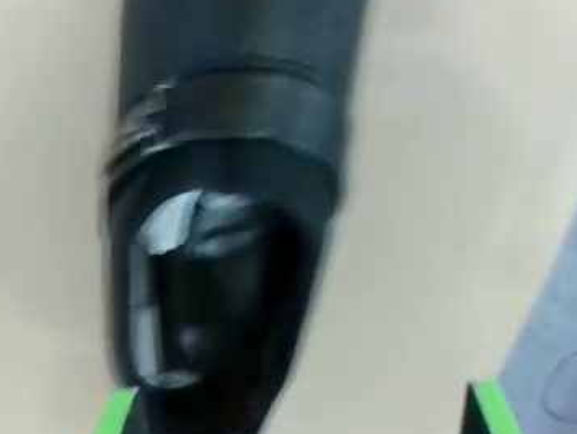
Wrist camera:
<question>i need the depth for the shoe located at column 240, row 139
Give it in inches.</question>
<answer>approx. 6.3 in</answer>
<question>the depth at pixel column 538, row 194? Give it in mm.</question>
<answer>approx. 292 mm</answer>
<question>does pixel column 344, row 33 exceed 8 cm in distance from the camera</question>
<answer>yes</answer>
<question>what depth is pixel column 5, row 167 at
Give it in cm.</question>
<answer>approx. 24.1 cm</answer>
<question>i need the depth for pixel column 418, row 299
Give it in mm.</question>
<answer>approx. 300 mm</answer>
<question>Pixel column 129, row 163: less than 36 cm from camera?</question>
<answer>yes</answer>
